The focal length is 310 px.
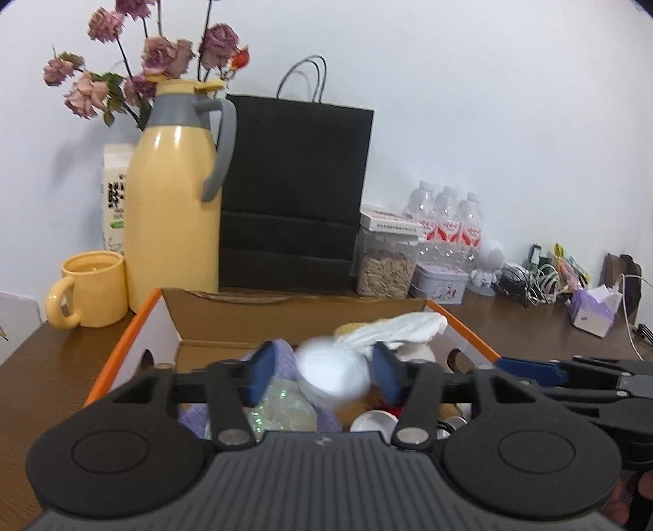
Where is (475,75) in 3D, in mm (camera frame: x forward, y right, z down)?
(550, 360, -470)

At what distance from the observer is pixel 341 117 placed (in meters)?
0.453

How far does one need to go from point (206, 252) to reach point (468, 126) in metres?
0.619

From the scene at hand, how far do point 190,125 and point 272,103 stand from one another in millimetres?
176

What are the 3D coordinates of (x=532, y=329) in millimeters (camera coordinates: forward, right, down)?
(492, 409, 112)

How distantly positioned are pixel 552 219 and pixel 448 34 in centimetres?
58.7

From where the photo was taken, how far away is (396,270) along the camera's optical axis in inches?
21.04

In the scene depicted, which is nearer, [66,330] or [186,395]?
[186,395]

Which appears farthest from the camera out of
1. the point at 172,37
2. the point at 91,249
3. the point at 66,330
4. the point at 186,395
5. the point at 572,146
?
the point at 572,146

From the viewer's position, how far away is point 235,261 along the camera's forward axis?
503 millimetres

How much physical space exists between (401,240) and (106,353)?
0.464m

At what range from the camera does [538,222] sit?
0.700m

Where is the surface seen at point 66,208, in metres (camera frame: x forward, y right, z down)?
(0.510, -0.602, -0.149)

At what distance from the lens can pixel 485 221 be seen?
676 mm

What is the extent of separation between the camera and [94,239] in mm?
547

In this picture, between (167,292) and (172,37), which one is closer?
(167,292)

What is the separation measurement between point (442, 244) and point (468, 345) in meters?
0.369

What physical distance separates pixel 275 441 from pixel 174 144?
36.0 cm

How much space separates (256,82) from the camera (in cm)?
50.5

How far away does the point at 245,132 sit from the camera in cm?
44.9

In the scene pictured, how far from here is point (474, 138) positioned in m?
0.604

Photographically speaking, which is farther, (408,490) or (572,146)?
(572,146)

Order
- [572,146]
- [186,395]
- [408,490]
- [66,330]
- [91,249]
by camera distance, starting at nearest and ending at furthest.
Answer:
[408,490] < [186,395] < [66,330] < [91,249] < [572,146]
